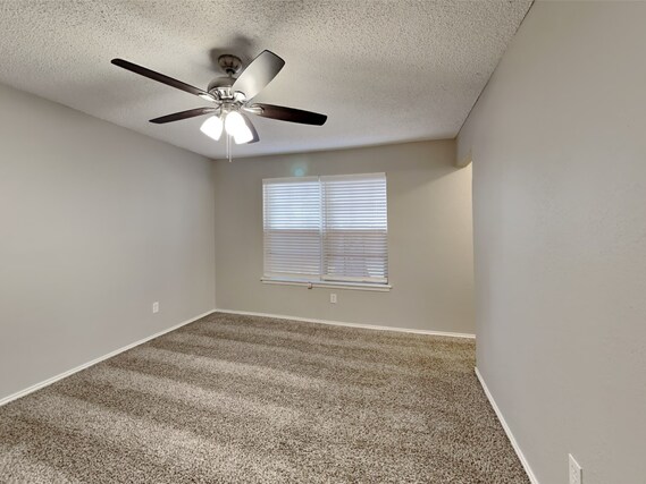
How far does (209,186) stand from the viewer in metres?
4.40

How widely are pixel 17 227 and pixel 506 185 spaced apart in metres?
3.47

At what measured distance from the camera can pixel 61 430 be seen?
1827 millimetres

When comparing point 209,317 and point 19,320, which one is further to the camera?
point 209,317

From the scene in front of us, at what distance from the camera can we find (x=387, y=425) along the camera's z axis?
6.51 ft

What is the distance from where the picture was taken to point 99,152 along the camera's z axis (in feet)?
9.15

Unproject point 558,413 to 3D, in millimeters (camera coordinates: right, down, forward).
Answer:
(982, 719, 1305)

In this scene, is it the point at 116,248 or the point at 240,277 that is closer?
the point at 116,248

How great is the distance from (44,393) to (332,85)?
326 cm

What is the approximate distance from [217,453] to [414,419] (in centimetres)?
128

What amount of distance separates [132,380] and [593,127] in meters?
3.30

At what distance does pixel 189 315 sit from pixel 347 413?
9.19ft

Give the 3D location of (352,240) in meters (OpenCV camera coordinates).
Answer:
(0.38, -0.02, 4.02)

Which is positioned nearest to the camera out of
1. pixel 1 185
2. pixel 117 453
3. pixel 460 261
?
pixel 117 453

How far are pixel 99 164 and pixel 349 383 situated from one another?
3105 mm

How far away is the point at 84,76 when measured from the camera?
6.56 ft

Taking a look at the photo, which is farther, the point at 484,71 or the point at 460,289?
the point at 460,289

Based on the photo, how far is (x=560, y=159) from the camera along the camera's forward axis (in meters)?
1.25

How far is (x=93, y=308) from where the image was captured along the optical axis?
2.78 meters

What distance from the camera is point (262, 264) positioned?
4.35 m

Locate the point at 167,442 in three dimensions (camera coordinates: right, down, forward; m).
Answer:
(-0.95, 1.22, 1.76)

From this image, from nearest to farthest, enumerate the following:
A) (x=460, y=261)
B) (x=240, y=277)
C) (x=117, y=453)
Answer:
1. (x=117, y=453)
2. (x=460, y=261)
3. (x=240, y=277)

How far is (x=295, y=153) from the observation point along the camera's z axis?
13.5ft
